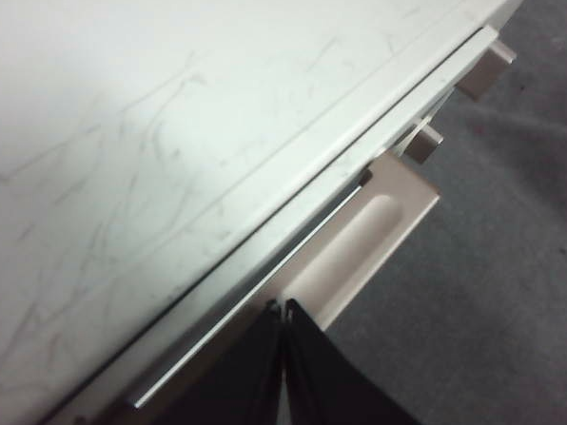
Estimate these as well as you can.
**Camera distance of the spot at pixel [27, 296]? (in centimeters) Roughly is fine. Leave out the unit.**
11

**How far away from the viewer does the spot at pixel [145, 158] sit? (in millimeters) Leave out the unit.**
127

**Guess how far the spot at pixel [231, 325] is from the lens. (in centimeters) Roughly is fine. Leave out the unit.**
12

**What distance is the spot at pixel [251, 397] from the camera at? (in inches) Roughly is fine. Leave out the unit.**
3

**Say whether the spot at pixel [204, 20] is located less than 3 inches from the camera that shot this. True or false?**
false

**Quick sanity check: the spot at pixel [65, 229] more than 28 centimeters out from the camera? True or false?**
false

